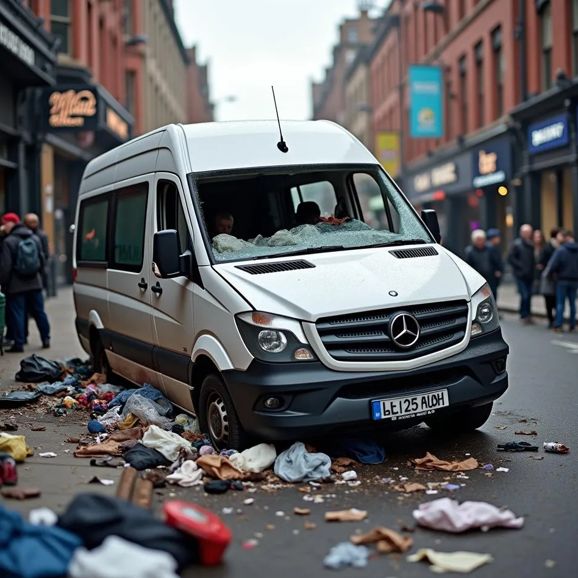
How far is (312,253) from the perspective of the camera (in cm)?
684

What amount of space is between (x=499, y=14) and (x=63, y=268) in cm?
1652

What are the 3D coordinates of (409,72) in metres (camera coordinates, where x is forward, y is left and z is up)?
(35.78, -4.68, 8.42)

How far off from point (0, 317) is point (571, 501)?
894 cm

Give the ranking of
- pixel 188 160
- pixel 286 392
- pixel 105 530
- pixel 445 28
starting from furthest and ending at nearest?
1. pixel 445 28
2. pixel 188 160
3. pixel 286 392
4. pixel 105 530

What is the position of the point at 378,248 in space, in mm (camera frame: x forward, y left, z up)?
(7010, -684, 308)

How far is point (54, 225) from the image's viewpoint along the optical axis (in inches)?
1104

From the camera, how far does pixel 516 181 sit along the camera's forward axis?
89.2ft

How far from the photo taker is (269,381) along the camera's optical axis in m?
5.84

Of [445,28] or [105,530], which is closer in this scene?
[105,530]

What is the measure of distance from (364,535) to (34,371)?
6.74 m

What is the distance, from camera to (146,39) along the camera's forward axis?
39573 mm

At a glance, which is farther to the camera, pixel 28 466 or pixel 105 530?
pixel 28 466

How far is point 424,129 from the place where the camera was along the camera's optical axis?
115ft

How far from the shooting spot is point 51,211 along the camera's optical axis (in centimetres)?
2643

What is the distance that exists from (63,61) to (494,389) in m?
23.7

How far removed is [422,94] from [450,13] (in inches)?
157

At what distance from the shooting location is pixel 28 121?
23081 millimetres

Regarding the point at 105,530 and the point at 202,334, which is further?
the point at 202,334

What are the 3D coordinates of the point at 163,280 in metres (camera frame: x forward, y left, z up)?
(7.50, 1.02, 0.07)

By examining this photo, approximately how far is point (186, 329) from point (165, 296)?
581 mm

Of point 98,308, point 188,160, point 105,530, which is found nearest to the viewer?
point 105,530

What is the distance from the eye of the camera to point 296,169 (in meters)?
7.43
